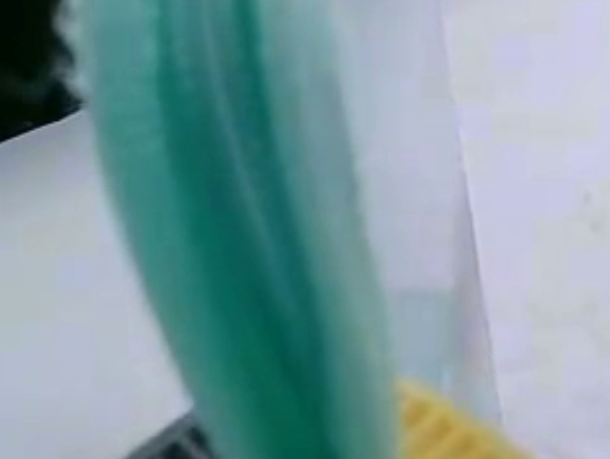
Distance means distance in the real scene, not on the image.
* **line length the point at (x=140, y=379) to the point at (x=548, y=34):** 242mm.
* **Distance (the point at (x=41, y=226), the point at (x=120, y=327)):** 81mm.
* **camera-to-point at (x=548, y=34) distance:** 457mm.
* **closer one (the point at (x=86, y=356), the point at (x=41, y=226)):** The point at (x=86, y=356).
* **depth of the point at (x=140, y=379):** 352mm.
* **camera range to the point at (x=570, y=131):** 398mm.
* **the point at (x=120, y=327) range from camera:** 374mm.
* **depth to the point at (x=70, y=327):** 380mm.
